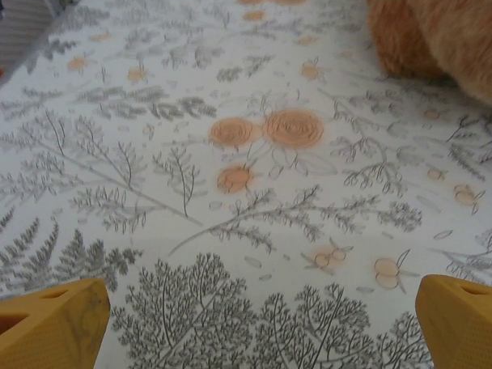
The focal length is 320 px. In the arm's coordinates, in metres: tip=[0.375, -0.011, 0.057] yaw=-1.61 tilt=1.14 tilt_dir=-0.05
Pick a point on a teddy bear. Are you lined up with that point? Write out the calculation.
Teddy bear: pixel (435, 29)
Going straight down, the gripper lands at: (262, 338)
Gap right in the picture ≈ 0.097 m
Gap up in the picture ≈ 0.139 m
Picture right, in the arm's axes = (cos(yaw), sin(yaw)) = (cos(-1.61), sin(-1.61)) = (-0.039, -0.999)
Picture up, in the arm's axes = (-sin(yaw), cos(yaw)) = (0.999, -0.039)
Move = gap right × picture right + gap up × picture up = 0.097 × (-0.039, -0.999) + 0.139 × (0.999, -0.039) = (0.135, -0.102) m
Goal = tip + move = (0.375, -0.011) + (0.135, -0.102) = (0.510, -0.113) m
Length of the move = √(0.135² + (-0.102)²) = 0.169 m
Lined up (within 0.02 m)? 0.169 ≥ 0.02, so no
